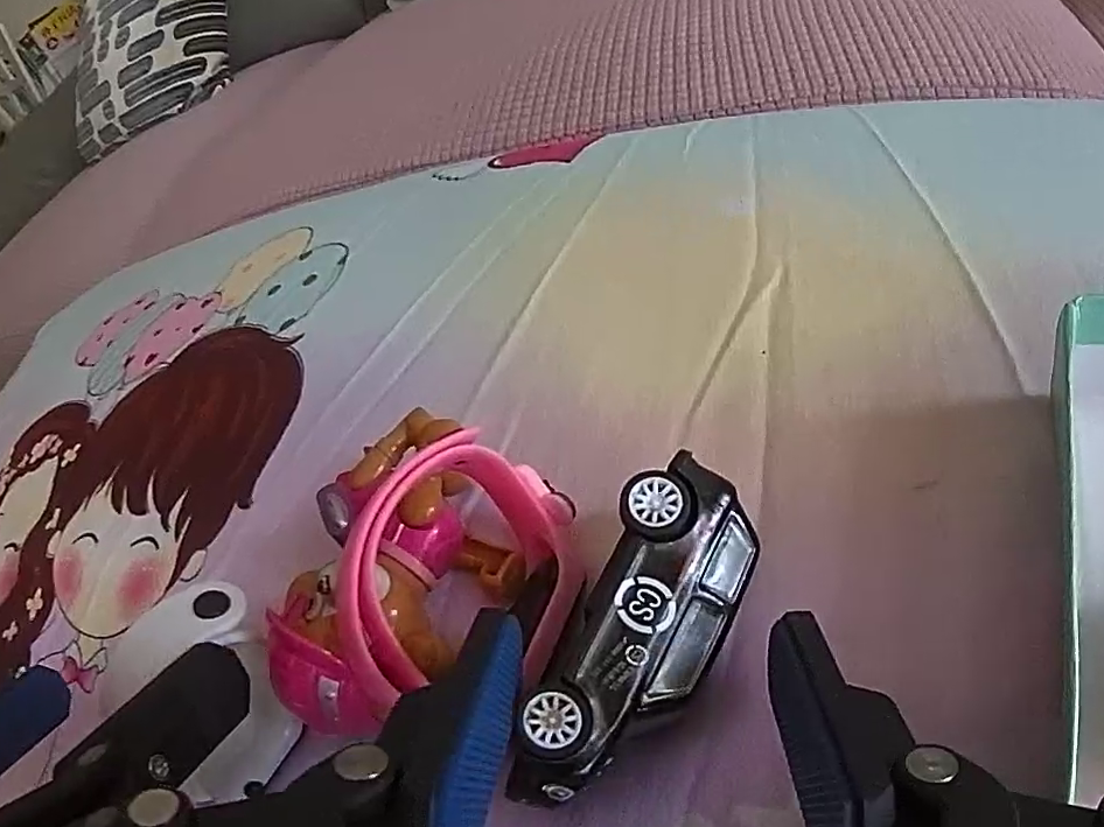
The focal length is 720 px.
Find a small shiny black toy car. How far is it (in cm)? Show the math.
Position in the image: (647, 629)
Edges: (573, 612), (705, 674)
Size in the image = sqrt((705 - 573)^2 + (674 - 612)^2) = 146 px
Real size: about 2.6 cm
Depth = focal length * real size / size in the image = 720 * 2.6 / 146 = 12.8 cm
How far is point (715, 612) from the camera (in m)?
0.128
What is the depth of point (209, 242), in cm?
37.7
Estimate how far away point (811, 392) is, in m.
0.172
